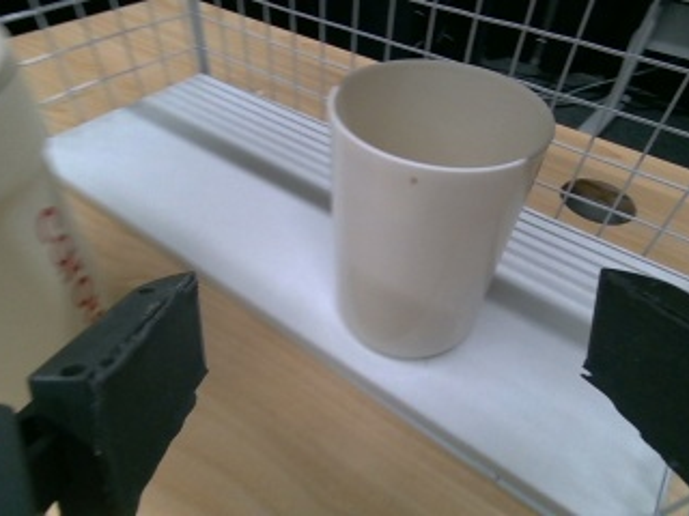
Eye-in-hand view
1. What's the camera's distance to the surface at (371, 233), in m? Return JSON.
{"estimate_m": 0.152}
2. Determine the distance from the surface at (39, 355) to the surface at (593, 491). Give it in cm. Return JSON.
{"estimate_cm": 20.0}
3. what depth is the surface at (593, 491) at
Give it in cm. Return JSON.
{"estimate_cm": 16.3}
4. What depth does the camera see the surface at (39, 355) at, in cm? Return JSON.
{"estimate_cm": 16.3}
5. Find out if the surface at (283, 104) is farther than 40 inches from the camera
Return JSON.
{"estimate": false}
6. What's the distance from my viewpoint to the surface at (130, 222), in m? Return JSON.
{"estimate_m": 0.264}
